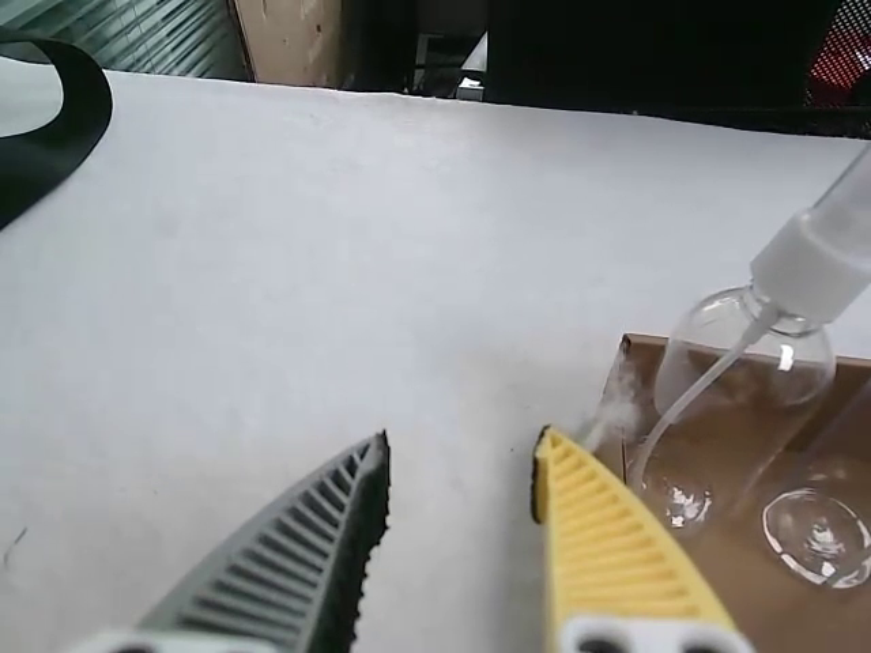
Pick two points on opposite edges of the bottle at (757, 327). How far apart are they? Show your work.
Physical span: about 3.9 cm
Edge pixels: (716, 294), (829, 386)
Span in pixels = sqrt((829 - 716)^2 + (386 - 294)^2) = 146 px
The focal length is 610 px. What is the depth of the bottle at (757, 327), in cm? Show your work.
Depth = focal length * physical span / span in pixels = 610 * 3.9 / 146 = 16.3 cm
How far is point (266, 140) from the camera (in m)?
0.428
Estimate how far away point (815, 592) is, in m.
0.224
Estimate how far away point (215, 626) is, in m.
0.080
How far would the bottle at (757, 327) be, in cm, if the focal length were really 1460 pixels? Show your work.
Depth = focal length * physical span / span in pixels = 1460 * 3.9 / 146 = 39.0 cm
